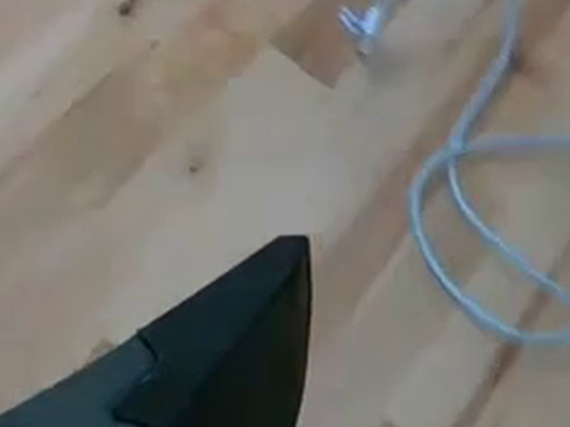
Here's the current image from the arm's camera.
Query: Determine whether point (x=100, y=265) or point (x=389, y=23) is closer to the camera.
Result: Point (x=100, y=265)
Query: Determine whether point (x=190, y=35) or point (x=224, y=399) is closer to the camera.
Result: Point (x=224, y=399)
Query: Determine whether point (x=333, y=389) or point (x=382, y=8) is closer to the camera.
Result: Point (x=333, y=389)
